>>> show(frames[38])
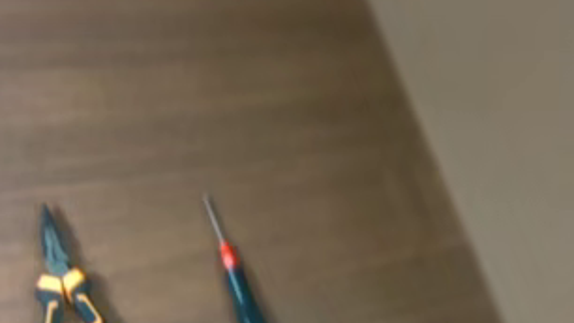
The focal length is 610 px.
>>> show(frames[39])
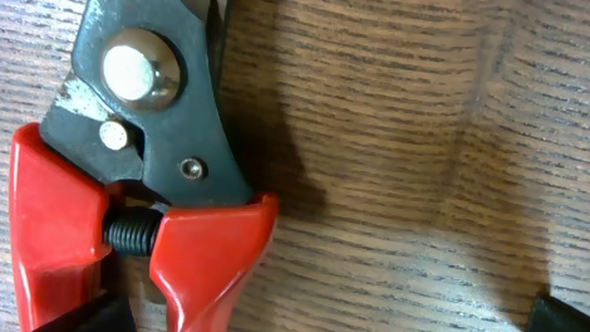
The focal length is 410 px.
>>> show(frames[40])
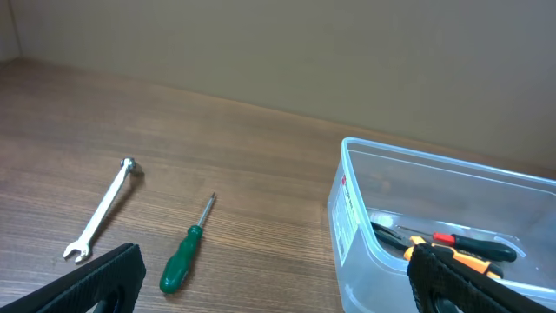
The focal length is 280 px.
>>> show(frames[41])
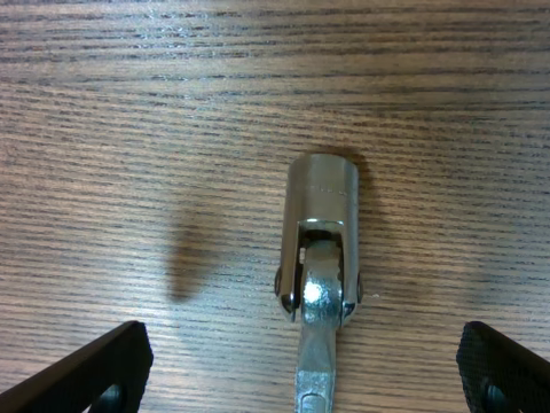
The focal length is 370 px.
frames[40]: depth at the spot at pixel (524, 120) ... 59.9 cm
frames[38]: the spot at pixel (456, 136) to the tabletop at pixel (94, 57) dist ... 36.9 cm
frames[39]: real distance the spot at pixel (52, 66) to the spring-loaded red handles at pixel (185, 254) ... 4.8 cm
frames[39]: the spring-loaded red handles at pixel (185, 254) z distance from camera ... 8.0 cm
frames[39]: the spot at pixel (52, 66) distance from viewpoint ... 8.8 cm
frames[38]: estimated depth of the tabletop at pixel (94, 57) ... 59.7 cm
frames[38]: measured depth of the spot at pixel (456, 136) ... 63.2 cm
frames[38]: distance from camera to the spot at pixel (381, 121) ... 65.4 cm
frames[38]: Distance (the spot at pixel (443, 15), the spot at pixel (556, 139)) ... 18.5 cm
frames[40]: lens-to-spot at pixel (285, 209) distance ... 36.0 cm
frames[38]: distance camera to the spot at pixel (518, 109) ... 56.0 cm
